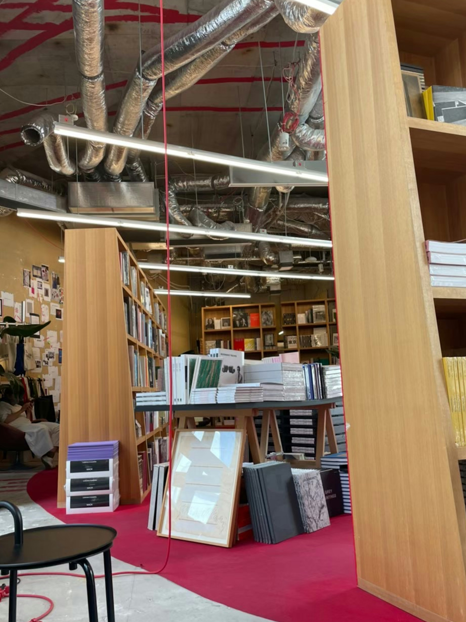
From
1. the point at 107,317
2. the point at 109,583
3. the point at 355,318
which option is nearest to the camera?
the point at 109,583

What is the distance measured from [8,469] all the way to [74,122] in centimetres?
455

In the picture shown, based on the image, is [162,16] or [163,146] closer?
[162,16]

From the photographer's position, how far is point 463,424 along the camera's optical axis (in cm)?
190

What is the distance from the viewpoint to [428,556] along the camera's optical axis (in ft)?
6.12

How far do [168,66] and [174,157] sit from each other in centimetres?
316

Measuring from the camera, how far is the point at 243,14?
436 cm

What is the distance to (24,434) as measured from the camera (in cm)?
690

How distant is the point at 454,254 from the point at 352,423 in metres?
0.82

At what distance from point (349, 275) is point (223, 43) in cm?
338

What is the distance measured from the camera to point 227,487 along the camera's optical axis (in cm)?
317

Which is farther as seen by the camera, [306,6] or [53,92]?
[53,92]

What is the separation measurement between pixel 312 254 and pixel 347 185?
1058 centimetres

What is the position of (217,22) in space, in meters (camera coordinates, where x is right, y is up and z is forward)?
(-0.13, 2.35, 4.50)

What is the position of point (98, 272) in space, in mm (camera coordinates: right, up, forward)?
(-1183, 336, 4746)

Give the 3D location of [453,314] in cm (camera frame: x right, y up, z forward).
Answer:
(104, -2, 256)

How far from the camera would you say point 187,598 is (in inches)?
87.4

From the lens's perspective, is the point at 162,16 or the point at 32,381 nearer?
the point at 162,16

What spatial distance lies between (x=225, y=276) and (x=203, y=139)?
558cm

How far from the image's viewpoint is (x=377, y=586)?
2139 millimetres

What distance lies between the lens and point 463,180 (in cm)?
260

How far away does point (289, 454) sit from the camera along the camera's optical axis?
4569mm

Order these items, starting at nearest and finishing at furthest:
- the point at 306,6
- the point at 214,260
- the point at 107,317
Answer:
the point at 306,6, the point at 107,317, the point at 214,260
